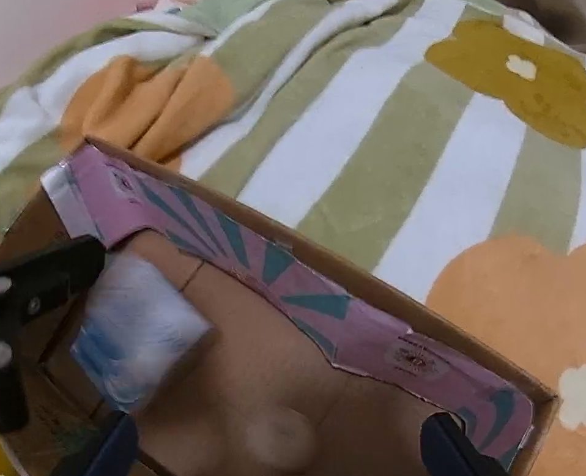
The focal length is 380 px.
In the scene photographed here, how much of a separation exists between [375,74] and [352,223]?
191 mm

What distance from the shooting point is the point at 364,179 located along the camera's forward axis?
1.035 feet

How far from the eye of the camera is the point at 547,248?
25.8cm

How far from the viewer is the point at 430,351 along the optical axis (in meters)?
0.146

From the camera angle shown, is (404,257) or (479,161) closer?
(404,257)

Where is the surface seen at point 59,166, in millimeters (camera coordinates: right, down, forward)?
(-159, -58, 221)

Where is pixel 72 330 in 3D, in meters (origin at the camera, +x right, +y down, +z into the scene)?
(-0.178, 0.067, 0.258)

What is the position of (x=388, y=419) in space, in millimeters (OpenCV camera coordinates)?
(59, 106, 200)

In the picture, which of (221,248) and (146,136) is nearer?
(221,248)

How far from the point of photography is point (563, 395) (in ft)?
0.629

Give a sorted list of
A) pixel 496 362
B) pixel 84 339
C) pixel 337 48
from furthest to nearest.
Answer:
pixel 337 48, pixel 84 339, pixel 496 362

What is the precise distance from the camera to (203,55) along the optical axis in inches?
14.77

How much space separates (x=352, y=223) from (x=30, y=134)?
0.316m

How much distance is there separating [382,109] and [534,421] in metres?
0.307

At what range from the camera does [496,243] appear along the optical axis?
268 mm

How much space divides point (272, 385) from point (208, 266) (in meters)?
0.100

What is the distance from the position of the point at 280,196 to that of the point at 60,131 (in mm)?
230

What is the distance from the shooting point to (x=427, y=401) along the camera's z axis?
0.196 metres

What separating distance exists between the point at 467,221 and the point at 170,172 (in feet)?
0.737

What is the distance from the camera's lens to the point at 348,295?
15.2cm

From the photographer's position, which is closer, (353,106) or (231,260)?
(231,260)

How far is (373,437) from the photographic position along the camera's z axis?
0.642 feet

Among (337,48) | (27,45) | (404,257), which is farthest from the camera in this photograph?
(27,45)
